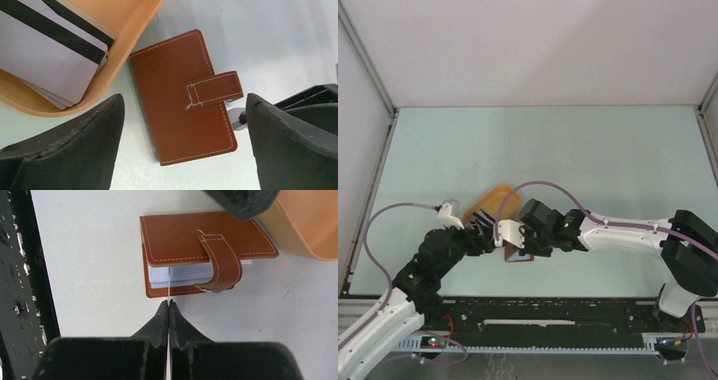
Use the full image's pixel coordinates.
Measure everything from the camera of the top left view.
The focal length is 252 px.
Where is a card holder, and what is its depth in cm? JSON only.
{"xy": [183, 98], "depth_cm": 21.0}
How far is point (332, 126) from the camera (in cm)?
15.4
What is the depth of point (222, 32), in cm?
32.4
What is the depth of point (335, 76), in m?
0.514
